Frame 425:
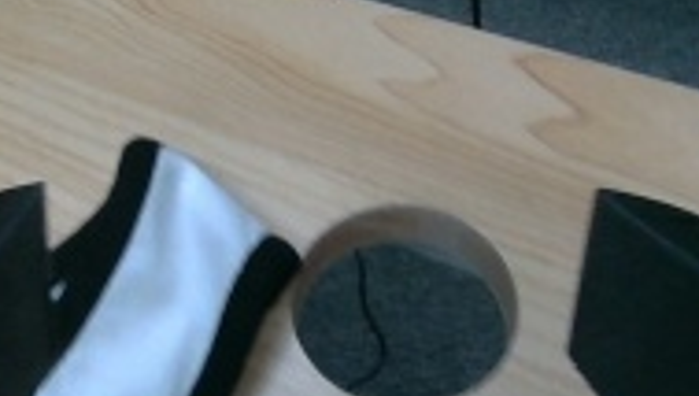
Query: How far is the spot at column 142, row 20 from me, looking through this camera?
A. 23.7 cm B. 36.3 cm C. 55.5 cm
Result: A. 23.7 cm
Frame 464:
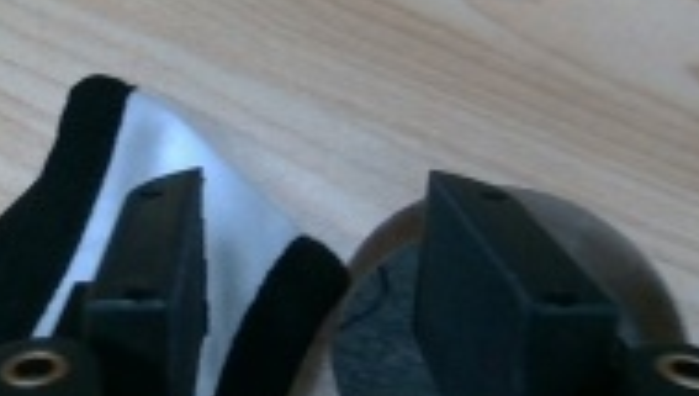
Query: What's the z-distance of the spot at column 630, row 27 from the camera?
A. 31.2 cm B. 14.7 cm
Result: B. 14.7 cm
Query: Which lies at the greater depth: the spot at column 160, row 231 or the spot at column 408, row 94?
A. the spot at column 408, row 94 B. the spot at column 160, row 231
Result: A. the spot at column 408, row 94
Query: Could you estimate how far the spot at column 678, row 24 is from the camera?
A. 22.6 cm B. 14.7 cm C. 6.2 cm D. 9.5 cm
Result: B. 14.7 cm
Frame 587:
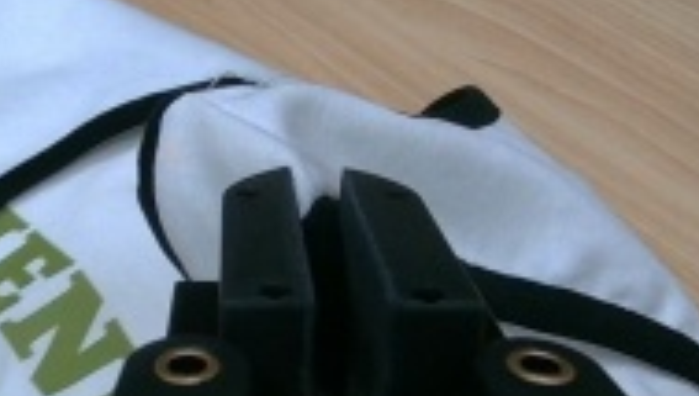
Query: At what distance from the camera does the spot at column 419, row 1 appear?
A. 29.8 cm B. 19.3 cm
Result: A. 29.8 cm
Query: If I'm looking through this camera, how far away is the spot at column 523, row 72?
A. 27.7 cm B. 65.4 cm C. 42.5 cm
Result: A. 27.7 cm
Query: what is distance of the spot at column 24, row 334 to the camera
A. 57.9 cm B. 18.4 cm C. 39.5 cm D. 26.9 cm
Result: B. 18.4 cm
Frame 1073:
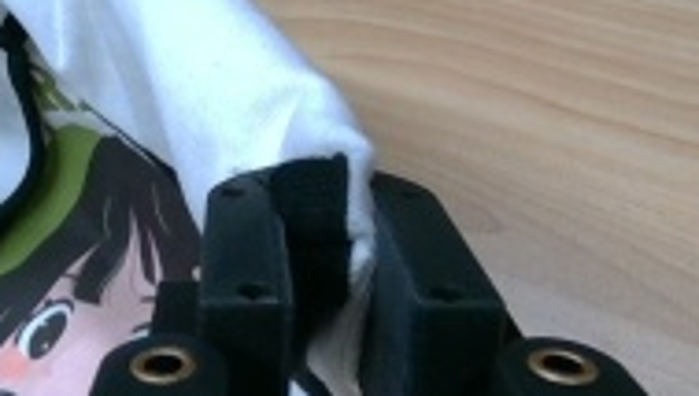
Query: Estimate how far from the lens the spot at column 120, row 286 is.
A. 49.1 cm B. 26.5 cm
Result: B. 26.5 cm
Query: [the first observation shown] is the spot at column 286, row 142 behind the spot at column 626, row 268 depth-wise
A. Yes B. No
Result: A. Yes
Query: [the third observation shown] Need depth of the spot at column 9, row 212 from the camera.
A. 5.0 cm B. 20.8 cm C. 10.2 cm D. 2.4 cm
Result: B. 20.8 cm
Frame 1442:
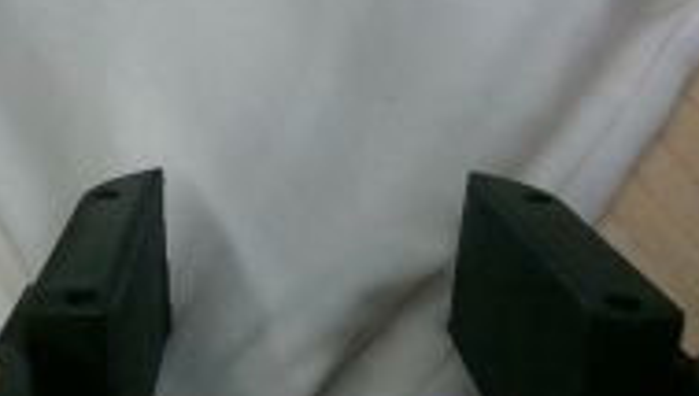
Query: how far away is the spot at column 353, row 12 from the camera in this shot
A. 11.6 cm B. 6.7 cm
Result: A. 11.6 cm
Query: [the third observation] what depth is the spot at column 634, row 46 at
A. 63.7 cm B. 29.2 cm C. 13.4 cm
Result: B. 29.2 cm
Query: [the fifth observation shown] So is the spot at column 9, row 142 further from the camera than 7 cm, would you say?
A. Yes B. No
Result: A. Yes
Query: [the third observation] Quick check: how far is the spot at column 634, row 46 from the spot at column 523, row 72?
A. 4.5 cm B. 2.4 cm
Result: A. 4.5 cm
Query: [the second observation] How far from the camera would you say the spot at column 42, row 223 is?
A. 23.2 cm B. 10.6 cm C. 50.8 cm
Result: B. 10.6 cm
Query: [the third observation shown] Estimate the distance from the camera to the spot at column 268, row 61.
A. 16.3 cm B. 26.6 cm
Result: B. 26.6 cm
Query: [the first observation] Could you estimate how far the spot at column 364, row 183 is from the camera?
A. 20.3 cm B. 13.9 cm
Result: A. 20.3 cm
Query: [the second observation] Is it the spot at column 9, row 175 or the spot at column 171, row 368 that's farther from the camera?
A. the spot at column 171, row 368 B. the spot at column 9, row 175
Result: B. the spot at column 9, row 175
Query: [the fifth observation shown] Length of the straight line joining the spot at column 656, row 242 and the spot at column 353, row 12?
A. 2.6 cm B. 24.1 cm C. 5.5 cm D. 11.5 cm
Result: C. 5.5 cm
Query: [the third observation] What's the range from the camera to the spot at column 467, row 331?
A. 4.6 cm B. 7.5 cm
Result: B. 7.5 cm
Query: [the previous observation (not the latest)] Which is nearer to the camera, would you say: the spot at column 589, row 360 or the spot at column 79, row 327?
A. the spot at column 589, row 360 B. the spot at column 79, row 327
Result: A. the spot at column 589, row 360
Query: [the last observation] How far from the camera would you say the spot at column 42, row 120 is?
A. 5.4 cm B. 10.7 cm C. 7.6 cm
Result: B. 10.7 cm
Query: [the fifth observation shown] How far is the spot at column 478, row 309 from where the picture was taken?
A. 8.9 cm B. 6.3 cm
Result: A. 8.9 cm
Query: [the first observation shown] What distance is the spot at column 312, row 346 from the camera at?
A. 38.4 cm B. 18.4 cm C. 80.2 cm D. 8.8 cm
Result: B. 18.4 cm
